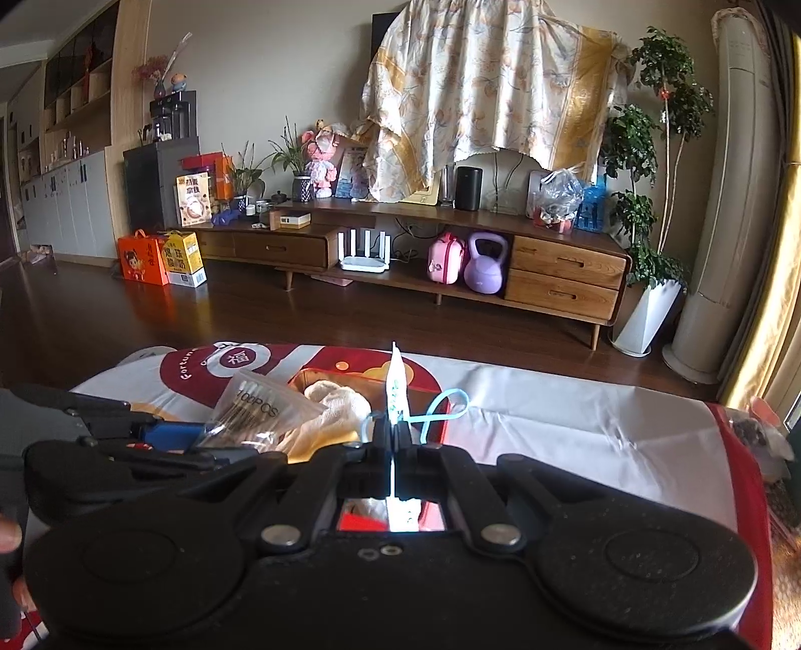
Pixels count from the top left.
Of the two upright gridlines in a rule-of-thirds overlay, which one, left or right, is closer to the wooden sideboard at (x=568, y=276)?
right
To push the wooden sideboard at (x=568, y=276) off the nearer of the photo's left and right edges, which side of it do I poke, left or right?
left
